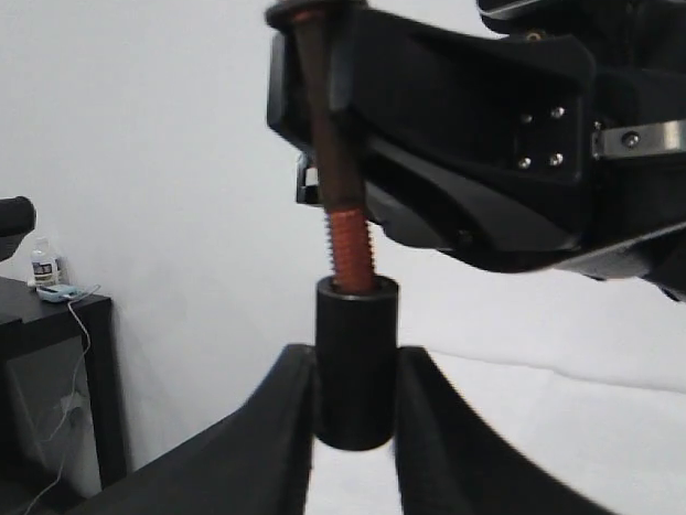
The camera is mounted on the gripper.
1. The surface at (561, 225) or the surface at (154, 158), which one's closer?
surface at (561, 225)
